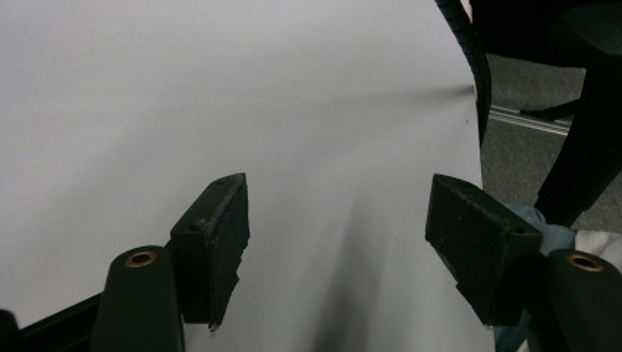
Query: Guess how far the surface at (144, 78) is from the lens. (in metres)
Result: 0.23 m.
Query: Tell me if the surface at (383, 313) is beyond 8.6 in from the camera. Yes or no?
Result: No.
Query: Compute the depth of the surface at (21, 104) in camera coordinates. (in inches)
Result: 8 in.
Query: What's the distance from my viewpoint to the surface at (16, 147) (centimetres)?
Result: 18 cm.
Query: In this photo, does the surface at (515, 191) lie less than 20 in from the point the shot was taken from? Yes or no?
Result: No.
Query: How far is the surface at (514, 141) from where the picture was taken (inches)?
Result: 44 in.
